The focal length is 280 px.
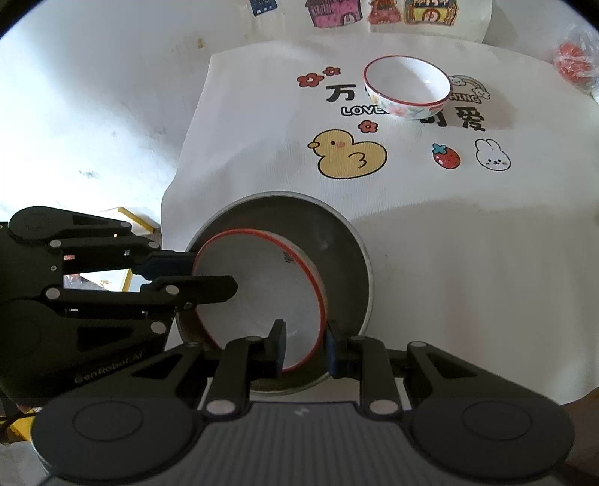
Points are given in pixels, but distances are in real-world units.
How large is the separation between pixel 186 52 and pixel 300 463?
0.51 m

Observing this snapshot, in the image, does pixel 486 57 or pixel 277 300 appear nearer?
pixel 277 300

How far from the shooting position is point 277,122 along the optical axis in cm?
26.4

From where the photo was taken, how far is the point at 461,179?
21.8 cm

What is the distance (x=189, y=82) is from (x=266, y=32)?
0.573ft

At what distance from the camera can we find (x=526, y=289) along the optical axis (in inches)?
7.11

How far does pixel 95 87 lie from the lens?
34.7cm

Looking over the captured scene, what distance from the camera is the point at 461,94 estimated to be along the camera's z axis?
24.6cm

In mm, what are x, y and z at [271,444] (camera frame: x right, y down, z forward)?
(-6, 36, 45)

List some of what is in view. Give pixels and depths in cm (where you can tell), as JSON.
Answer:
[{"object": "floral bowl", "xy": [407, 88], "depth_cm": 24.0}, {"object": "plastic bag", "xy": [577, 60]}]

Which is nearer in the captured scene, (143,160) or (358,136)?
(358,136)

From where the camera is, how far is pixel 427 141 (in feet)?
0.77

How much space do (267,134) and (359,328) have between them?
217 mm

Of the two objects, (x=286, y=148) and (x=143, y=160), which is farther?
(x=143, y=160)

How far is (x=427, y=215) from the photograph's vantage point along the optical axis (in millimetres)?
214

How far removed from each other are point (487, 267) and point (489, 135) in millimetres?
153

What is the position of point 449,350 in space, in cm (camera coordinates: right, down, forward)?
(11.2, 6.9, 18.1)

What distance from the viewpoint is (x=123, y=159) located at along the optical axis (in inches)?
23.33
